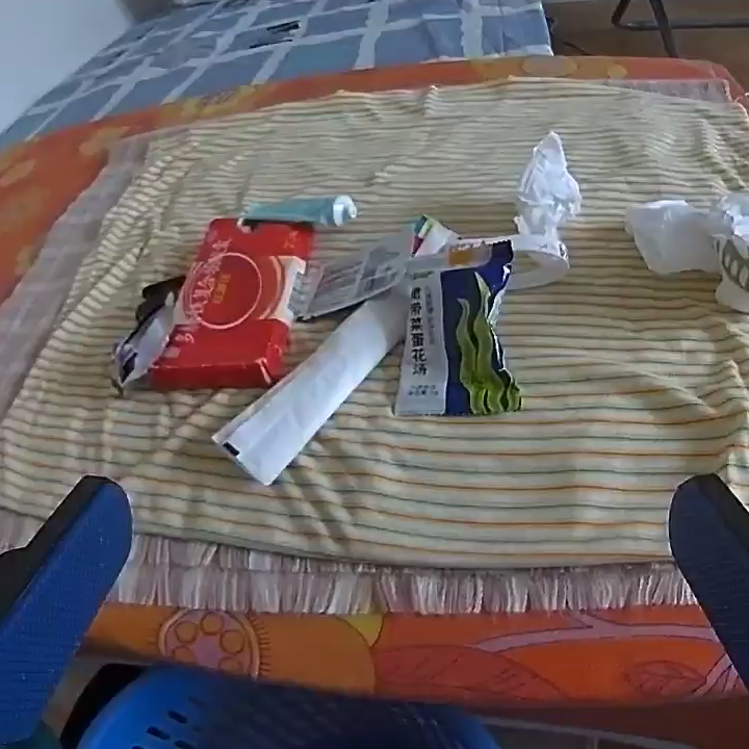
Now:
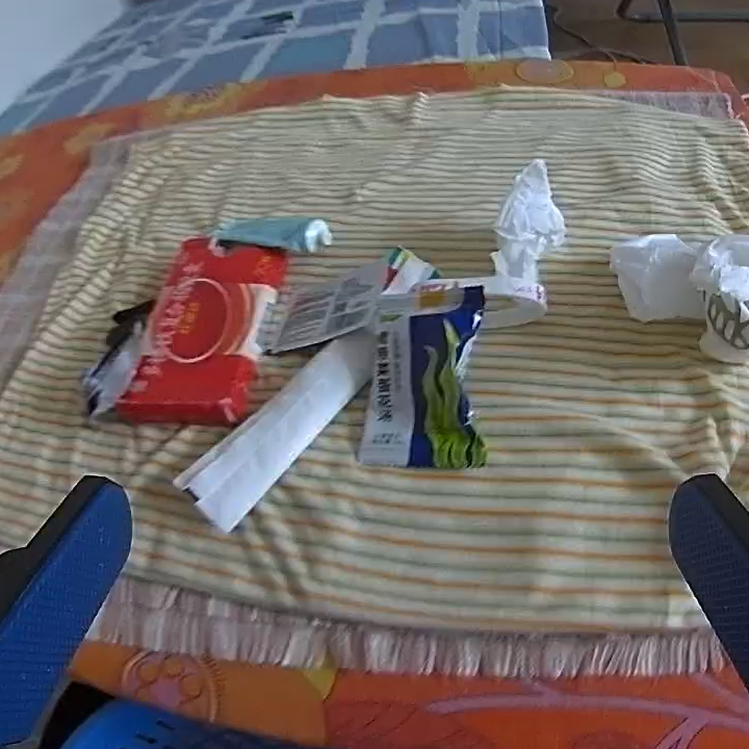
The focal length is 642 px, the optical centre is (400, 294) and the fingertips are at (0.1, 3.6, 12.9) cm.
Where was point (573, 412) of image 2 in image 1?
[601, 359]
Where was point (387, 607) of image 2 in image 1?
[432, 548]
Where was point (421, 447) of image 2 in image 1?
[458, 396]
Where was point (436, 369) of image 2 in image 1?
[470, 319]
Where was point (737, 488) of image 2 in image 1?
out of view
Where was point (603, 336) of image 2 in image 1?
[623, 292]
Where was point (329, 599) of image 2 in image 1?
[373, 544]
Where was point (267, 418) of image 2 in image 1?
[303, 376]
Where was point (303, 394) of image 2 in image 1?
[337, 353]
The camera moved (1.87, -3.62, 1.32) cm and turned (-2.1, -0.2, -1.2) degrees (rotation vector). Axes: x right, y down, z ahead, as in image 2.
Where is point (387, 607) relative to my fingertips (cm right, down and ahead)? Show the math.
Same point in image 1: (432, 548)
Lens distortion: too large to triangulate
Depth by eye ≈ 26.6 cm
Right of the camera ≈ -0.6 cm
Down from the camera ≈ 14.1 cm
Offset = (right, down, depth) - fingertips = (-0.6, 14.1, 26.6) - (0.1, 3.6, 12.9) = (-0.7, 10.5, 13.7) cm
Between the fingers? no
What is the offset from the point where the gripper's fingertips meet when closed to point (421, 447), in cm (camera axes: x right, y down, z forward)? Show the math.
Same point in image 1: (458, 396)
Lens distortion: small
Without the rotation = (458, 396) rotated by (2.1, 0.2, 1.2) degrees = (458, 373)
Parallax in y = 373 - 447 = -74 px
Pixels from centre = 373 - 294 = 79 px
Depth = (focal length × move down - pixels from centre × move ahead) / parallax = (642 × (-3.62) - 79 × 1.32) / (-74) = (-2324.04 - 104.28) / (-74) = -2428.32 / (-74) = 32.8 cm
Right of the camera ≈ 1.1 cm
Down from the camera ≈ 8.0 cm
Offset = (right, down, depth) - fingertips = (1.1, 8.0, 32.8) - (0.1, 3.6, 12.9) = (1.0, 4.4, 19.9) cm
Between the fingers? no
